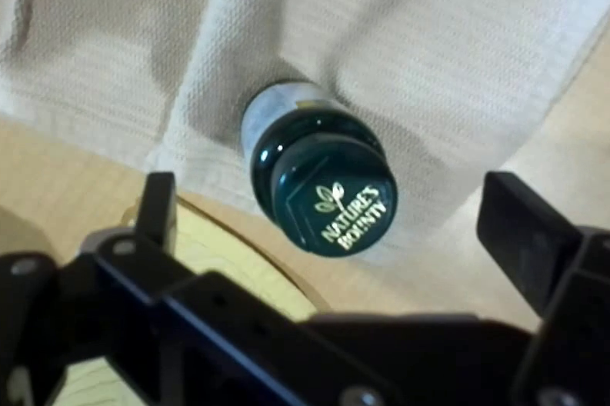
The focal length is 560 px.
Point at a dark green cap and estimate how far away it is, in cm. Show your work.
Pixel: (333, 185)
Edges: (271, 194), (396, 194)
Size in pixels = 396 - 271 = 125 px
Real size: about 4.3 cm
Depth = focal length * real size / size in pixels = 560 * 4.3 / 125 = 19.3 cm
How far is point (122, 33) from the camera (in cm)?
27.1
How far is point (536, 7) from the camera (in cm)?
25.9
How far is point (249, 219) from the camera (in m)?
0.292
